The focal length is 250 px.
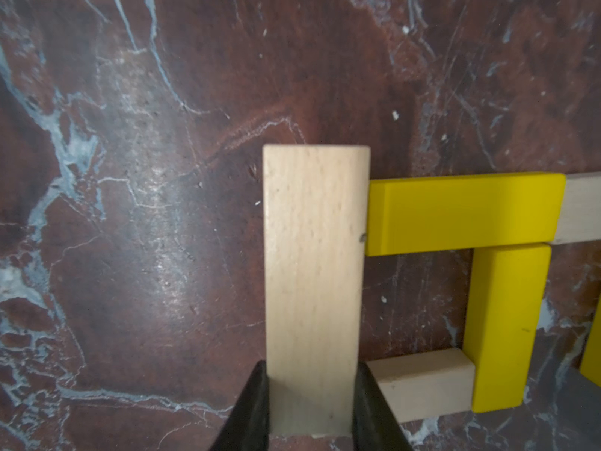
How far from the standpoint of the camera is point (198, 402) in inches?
5.46

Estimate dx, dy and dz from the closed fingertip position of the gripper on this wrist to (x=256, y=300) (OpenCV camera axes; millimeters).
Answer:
(-26, -16, 32)

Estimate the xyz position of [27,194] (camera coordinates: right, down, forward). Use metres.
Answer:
(-0.111, -0.012, 0.107)

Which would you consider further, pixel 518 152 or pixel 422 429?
pixel 422 429

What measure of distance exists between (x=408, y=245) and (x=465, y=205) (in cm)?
3.0

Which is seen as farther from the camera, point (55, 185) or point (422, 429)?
point (422, 429)

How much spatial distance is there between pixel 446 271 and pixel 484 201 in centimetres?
4.1

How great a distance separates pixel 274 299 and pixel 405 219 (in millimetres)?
66

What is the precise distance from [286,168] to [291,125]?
0.047 m

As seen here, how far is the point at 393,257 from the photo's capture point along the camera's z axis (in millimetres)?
128

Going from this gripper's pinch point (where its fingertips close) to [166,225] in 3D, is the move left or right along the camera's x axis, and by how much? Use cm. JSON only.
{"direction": "left", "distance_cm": 6.3}

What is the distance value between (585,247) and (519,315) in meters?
0.058

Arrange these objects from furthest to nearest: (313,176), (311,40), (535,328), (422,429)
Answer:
(422,429) > (535,328) > (311,40) > (313,176)

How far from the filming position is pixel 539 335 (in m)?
0.147

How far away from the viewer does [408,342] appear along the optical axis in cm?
14.1

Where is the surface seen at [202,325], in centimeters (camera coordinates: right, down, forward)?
(-4.8, 4.6, 12.8)

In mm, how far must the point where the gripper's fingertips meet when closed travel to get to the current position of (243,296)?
48

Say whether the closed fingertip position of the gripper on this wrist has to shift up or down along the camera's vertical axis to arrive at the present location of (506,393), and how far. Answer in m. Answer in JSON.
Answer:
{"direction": "down", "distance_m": 0.037}

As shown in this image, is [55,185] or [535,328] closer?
[55,185]

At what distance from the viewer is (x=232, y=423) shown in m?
0.066

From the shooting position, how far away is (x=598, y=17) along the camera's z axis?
0.107 meters

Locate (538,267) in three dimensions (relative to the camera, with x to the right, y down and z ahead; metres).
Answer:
(0.117, 0.019, 0.119)

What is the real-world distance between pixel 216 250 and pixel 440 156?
4.43 inches

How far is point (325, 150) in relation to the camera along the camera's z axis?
68 millimetres

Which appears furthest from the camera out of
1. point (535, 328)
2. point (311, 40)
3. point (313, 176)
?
point (535, 328)

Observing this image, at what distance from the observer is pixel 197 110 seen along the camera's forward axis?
10.5 cm

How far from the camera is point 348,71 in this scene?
0.345ft
